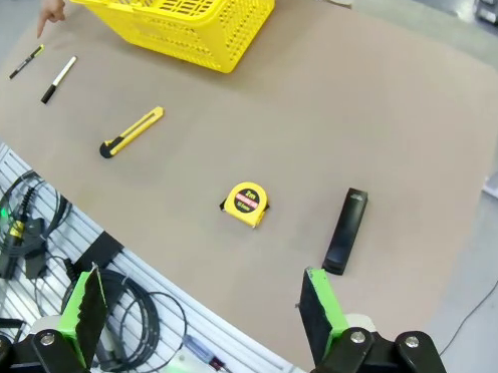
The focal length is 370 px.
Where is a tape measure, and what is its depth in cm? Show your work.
Pixel: (245, 203)
Edge pixels: (231, 192), (264, 211)
Apparent size = √((264 − 231)² + (211 − 192)²) = 38 px
Actual size ≈ 5.9 cm
Distance = focal length × actual size ÷ apparent size = 370 × 5.9 ÷ 38 = 57.4 cm
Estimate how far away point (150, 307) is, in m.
0.684
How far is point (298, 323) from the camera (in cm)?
46.5
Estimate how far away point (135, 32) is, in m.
0.673
